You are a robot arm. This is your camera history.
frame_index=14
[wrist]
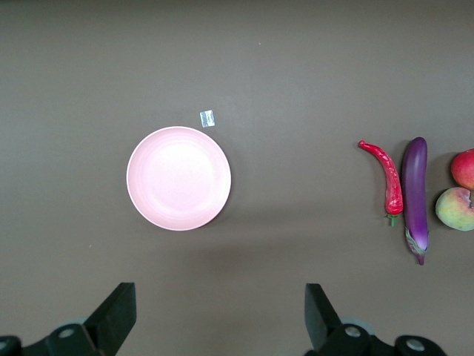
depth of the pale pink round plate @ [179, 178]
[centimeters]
~55.7 centimetres.
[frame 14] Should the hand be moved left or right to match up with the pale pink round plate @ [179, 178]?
Left.
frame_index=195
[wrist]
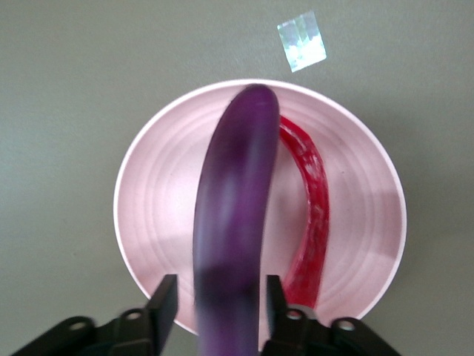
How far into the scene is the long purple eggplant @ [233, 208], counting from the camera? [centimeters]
~13.0 centimetres.
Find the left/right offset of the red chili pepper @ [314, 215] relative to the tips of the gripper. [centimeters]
Right by 6.3 centimetres.
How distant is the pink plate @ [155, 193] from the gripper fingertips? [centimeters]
~8.6 centimetres.
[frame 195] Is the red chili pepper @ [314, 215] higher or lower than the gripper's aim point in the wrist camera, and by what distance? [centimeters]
Up by 3.5 centimetres.
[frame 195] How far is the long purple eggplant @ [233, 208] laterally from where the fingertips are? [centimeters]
Right by 0.8 centimetres.
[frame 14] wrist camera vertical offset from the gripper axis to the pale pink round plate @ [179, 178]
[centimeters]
Up by 3.3 centimetres.
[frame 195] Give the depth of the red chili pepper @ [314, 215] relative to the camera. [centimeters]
~20.3 centimetres.
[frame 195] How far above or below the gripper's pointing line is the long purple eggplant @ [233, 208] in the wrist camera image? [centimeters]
Up by 5.3 centimetres.
